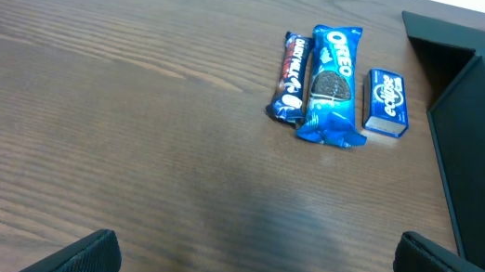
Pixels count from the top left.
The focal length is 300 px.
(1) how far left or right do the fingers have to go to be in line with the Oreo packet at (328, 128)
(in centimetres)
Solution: 6.4 right
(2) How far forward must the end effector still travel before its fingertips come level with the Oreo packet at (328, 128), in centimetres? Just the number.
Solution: 16.8
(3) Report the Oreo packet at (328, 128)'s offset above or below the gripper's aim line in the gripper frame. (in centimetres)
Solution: 3.3 down
